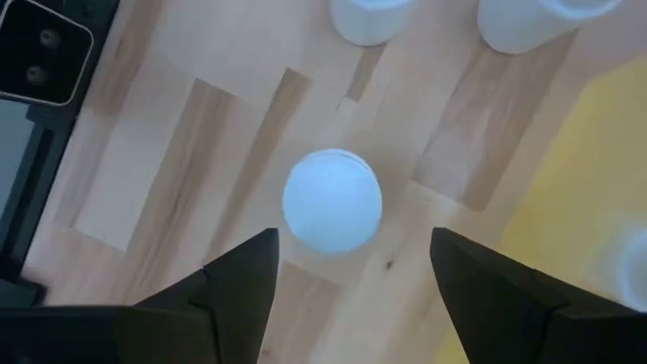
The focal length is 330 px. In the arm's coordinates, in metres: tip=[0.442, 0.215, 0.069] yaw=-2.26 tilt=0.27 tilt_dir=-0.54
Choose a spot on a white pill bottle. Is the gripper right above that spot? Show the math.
White pill bottle: pixel (331, 198)
Where the gripper would land: (355, 233)
Gap right in the image ~ -0.009 m
Gap up in the image ~ 0.012 m
Image right, in the arm's axes = (cos(yaw), sin(yaw)) = (cos(-2.26), sin(-2.26)) = (-0.636, -0.772)
Image up, in the arm's axes = (-sin(yaw), cos(yaw)) = (0.772, -0.636)
Move = gap right * image right + gap up * image up = -0.009 * (-0.636, -0.772) + 0.012 * (0.772, -0.636) = (0.015, -0.001) m
New position = tip + move = (0.442, 0.215) + (0.015, -0.001) = (0.457, 0.214) m
Length of the move = sqrt(0.015**2 + (-0.001)**2) = 0.015 m
Lined up (within 0.02 m)? 0.015 < 0.02, so yes
